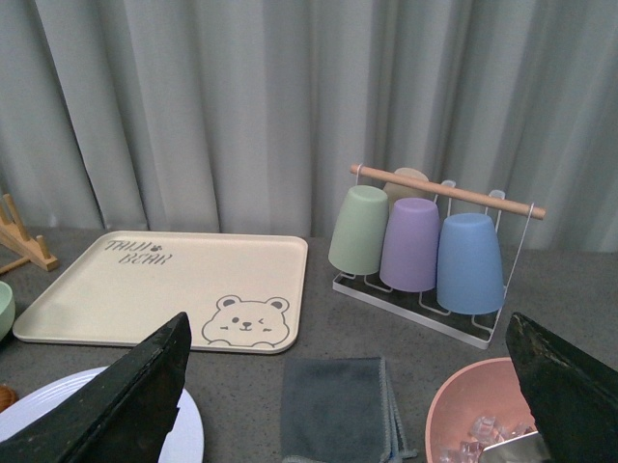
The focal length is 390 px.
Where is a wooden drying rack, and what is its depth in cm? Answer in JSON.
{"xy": [537, 212], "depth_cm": 43.4}
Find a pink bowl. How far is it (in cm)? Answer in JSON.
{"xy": [484, 388], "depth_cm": 35.4}
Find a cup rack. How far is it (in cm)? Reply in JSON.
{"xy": [419, 308], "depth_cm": 54.2}
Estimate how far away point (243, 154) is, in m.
0.654
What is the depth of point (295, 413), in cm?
40.2
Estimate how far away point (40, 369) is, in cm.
45.9
